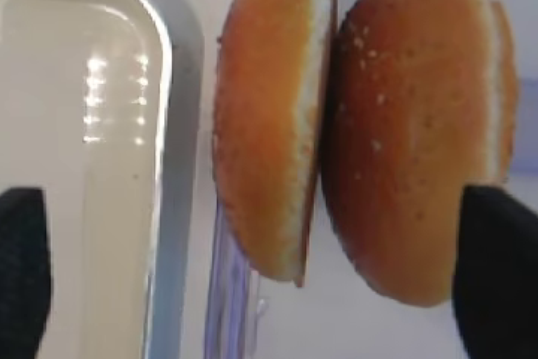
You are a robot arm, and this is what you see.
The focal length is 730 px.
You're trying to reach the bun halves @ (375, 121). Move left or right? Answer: Looks like right.
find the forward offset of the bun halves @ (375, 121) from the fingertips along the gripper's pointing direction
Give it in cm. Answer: Approximately 5.2 centimeters.
